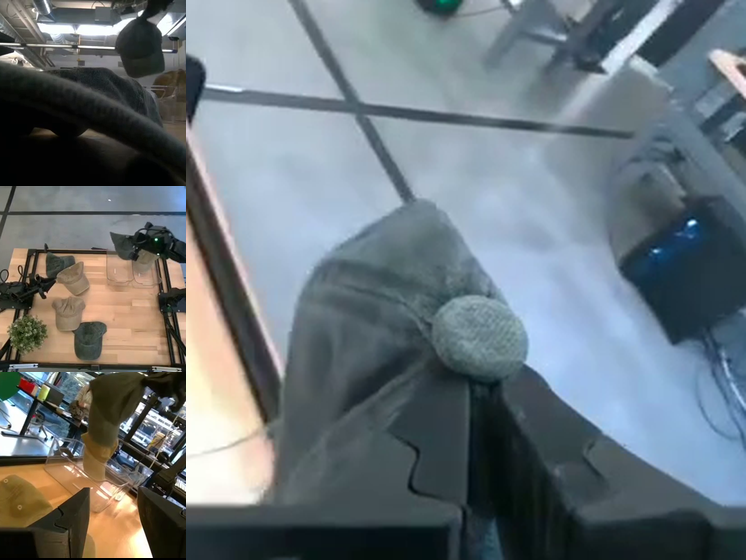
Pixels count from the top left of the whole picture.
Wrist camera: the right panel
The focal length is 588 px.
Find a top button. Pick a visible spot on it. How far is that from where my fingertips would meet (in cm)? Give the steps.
Where the fingertips would meet: pixel (465, 397), depth ≈ 10.9 cm
Top button: pixel (476, 332), depth ≈ 9.9 cm
Forward = object depth - fingertip depth = 9.9 - 10.9 = -1.0 cm
Right of the fingertips ≈ 0.1 cm
Down from the fingertips ≈ -1.3 cm
Distance = sqrt(forward^2 + right^2 + down^2) = sqrt((-1.0)^2 + 0.1^2 + (-1.3)^2) = 1.6 cm
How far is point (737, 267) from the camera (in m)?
2.483
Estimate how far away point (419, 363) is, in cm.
11.0
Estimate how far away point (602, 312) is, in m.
2.503
